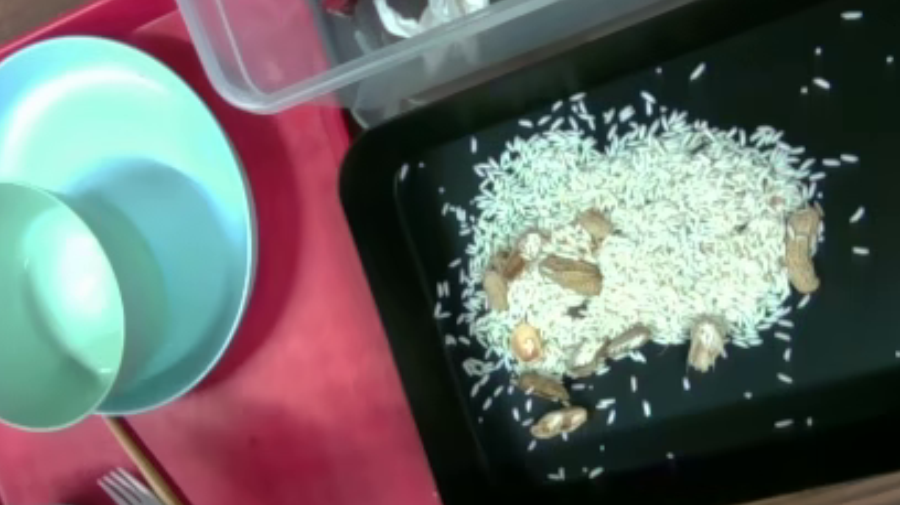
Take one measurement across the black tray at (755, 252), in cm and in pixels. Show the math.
Real span ≈ 19.1 cm
Edges: (697, 1), (810, 487)
Span in pixels = √((810 − 697)² + (487 − 1)²) = 499 px
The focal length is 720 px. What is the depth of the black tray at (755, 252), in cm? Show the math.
Depth = focal length × real span ÷ span in pixels = 720 × 19.1 ÷ 499 = 27.6 cm
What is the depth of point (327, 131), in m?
0.331
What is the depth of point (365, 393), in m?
0.351
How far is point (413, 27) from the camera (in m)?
0.300
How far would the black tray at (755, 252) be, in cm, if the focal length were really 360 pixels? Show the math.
Depth = focal length × real span ÷ span in pixels = 360 × 19.1 ÷ 499 = 13.8 cm
